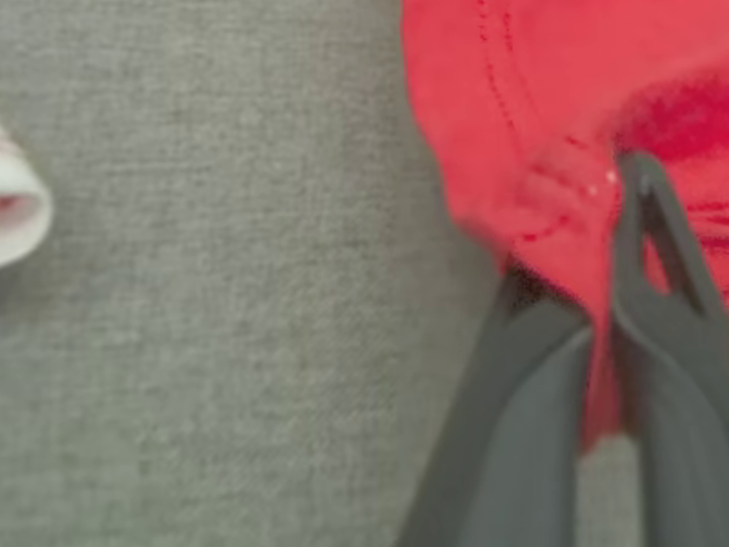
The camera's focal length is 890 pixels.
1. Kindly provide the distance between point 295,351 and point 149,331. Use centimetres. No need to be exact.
2 cm.
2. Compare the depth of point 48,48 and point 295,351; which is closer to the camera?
Point 295,351.
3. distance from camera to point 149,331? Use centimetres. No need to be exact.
14 cm.
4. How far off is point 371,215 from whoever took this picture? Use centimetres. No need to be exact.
15 cm.
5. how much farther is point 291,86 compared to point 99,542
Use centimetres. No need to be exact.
4 cm.
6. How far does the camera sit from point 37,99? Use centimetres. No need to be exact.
16 cm.
